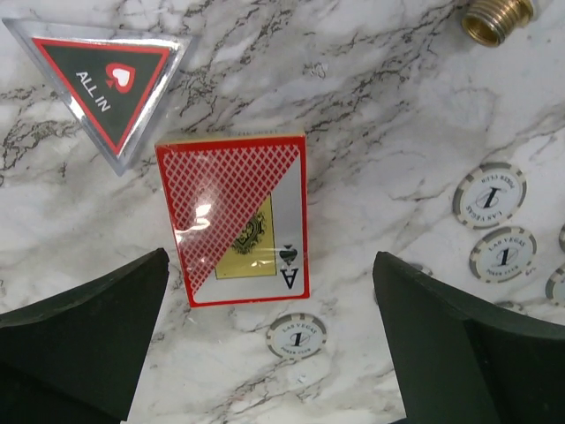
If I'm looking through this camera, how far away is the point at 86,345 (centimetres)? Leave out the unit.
8.9

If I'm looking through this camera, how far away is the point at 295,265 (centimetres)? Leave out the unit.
17.9

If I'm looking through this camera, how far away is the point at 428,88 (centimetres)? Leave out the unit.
16.3

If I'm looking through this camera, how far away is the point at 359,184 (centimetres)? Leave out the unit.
18.3

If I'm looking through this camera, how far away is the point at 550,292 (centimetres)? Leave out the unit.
22.9

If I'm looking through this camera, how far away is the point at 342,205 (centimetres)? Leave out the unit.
18.8

